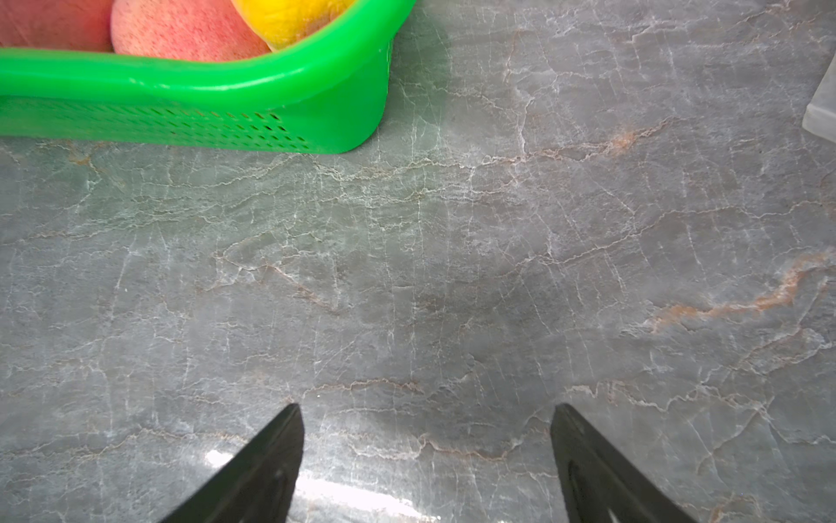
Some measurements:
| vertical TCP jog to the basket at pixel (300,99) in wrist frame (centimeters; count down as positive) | -8.8 |
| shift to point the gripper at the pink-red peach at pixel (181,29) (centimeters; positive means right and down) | -11.0, -11.3 |
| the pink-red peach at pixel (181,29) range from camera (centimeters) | 13.2 |
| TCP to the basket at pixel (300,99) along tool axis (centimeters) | 5.2 |
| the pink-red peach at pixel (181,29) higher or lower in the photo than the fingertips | higher |
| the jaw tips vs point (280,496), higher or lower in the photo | higher |
